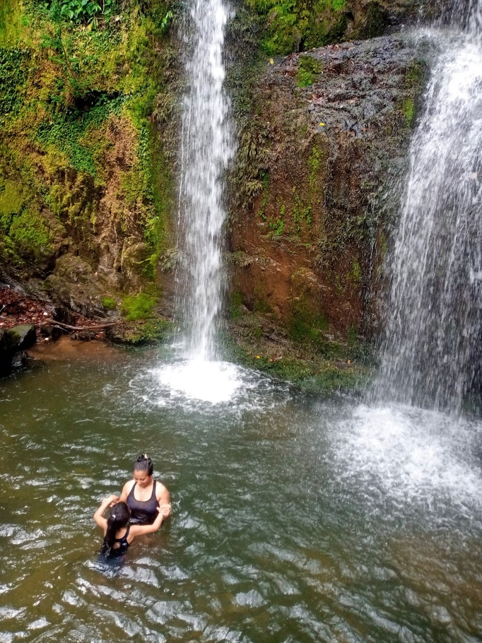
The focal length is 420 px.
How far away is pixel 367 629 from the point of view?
324 cm

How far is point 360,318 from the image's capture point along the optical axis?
7055mm

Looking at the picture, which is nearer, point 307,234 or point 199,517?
point 199,517

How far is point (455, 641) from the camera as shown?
3.17 meters

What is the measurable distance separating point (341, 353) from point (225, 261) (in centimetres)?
278

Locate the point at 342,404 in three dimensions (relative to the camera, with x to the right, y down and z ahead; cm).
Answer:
(161, 132, 672)

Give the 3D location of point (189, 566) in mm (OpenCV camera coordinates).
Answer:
(-453, 2155, 3727)

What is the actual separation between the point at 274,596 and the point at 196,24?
29.7 ft

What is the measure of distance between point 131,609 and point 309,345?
5.09m

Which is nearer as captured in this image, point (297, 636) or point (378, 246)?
point (297, 636)

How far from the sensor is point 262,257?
25.4 feet

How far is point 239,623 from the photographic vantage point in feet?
10.6

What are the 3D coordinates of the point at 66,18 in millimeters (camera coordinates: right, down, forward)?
(-3315, -5742, 8016)

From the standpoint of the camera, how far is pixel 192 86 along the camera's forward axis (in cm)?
794

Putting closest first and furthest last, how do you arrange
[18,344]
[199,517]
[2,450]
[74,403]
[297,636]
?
[297,636] → [199,517] → [2,450] → [74,403] → [18,344]

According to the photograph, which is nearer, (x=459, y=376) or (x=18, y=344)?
(x=459, y=376)

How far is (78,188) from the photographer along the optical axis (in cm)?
859

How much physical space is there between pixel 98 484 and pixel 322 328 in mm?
4413

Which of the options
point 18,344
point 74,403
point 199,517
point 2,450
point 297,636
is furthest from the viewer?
point 18,344

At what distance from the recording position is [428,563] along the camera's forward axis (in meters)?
3.86

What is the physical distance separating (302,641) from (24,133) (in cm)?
954

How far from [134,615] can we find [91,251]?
23.6 feet

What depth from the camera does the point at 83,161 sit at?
334 inches
